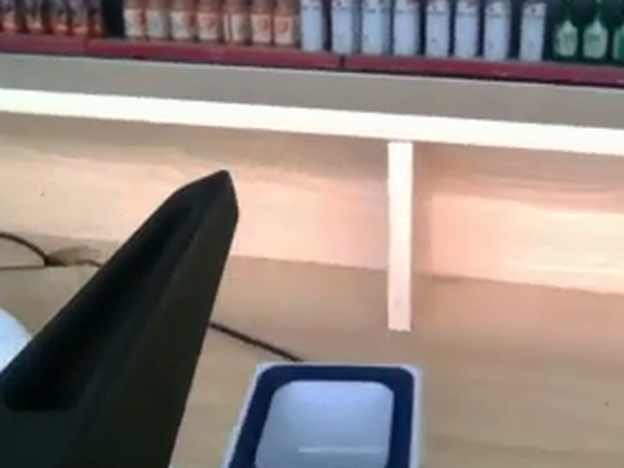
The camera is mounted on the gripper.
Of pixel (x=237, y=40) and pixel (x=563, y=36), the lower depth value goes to pixel (x=563, y=36).
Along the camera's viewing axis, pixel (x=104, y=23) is 237 cm out.
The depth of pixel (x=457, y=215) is 63 cm.
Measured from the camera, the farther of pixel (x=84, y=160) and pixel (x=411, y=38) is pixel (x=411, y=38).
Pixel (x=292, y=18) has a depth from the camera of 213 cm.
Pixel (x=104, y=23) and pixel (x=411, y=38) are 97 cm apart.
